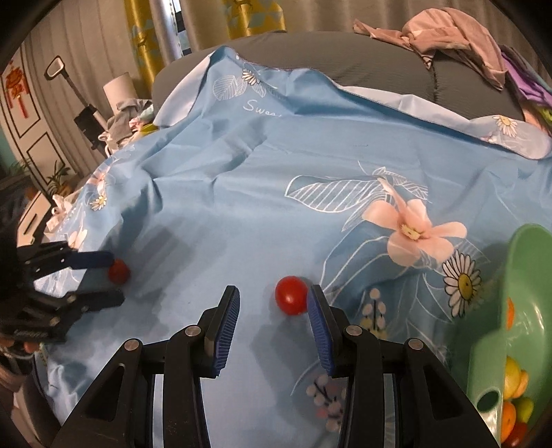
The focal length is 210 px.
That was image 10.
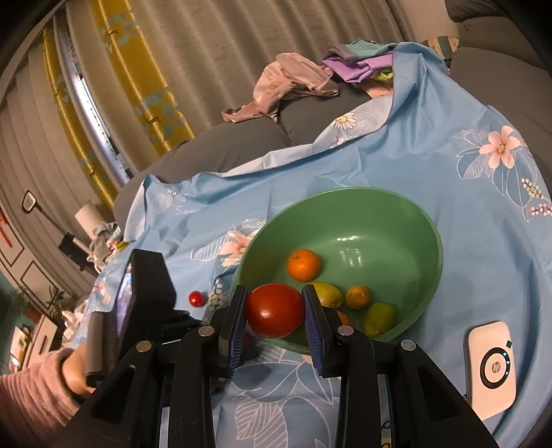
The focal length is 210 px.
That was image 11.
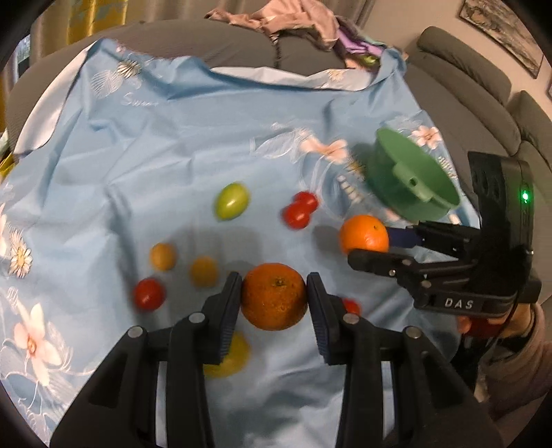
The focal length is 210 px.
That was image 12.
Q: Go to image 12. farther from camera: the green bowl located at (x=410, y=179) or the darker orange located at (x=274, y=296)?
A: The green bowl
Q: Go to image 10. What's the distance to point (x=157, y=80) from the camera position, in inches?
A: Approximately 17.8 inches
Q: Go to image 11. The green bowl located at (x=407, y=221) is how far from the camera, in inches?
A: Approximately 7.9 inches
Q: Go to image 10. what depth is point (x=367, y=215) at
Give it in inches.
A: Approximately 6.4 inches
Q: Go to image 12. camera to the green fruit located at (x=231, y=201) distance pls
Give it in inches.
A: Approximately 8.3 inches
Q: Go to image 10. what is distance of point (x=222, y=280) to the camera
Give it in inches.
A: Approximately 7.0 inches
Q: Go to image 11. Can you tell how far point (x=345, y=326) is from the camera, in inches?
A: Approximately 3.1 inches
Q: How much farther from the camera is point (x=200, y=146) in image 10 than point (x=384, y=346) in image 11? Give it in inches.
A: 10.8 inches
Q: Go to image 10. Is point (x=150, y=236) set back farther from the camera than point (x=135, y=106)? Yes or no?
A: No
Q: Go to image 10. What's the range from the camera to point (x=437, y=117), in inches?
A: Approximately 10.5 inches
